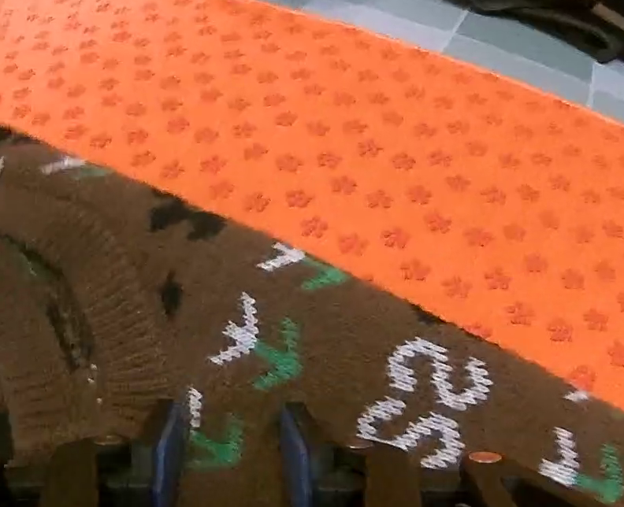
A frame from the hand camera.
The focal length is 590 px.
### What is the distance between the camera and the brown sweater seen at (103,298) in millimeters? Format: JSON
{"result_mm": 183}

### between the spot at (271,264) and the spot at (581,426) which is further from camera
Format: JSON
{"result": "spot at (271,264)"}

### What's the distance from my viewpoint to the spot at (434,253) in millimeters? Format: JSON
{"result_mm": 237}

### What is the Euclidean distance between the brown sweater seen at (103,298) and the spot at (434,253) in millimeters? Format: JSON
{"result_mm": 131}

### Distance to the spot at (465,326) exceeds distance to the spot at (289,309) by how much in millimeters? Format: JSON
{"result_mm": 36}

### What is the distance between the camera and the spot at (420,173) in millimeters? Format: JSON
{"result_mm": 268}

